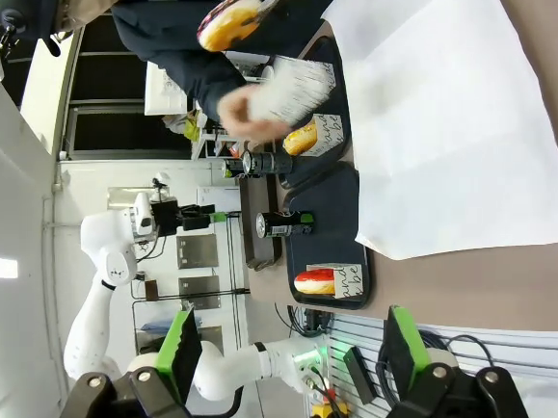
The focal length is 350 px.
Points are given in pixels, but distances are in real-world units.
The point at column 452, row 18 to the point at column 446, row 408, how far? 15.3 inches
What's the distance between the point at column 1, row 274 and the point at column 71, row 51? 105.5 inches
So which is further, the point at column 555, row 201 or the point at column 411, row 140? The point at column 411, row 140
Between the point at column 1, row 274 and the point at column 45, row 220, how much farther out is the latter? 37.6 inches
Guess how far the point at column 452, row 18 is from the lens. 12.6 inches
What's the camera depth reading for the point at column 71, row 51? 132.5 inches
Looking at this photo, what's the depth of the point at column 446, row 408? 3.2 inches
